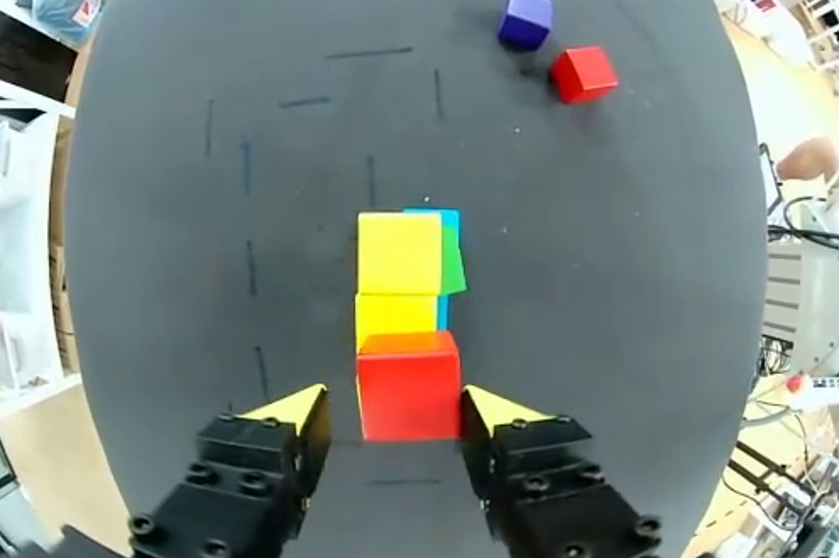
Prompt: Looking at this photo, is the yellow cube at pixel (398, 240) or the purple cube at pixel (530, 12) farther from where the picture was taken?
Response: the purple cube

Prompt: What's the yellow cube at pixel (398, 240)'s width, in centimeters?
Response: ~3.0 centimeters

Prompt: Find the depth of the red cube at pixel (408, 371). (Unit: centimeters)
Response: ~9.9 centimeters

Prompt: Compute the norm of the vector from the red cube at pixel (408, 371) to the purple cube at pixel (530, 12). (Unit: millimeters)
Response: ~225 millimeters

